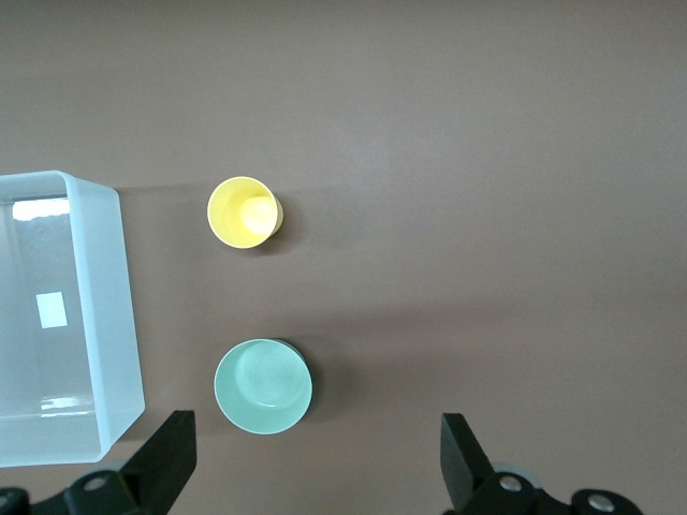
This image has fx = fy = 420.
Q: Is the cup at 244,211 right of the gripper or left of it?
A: left
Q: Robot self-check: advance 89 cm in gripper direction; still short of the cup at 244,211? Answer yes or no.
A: no
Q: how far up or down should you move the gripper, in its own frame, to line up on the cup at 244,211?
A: 9.4 cm up
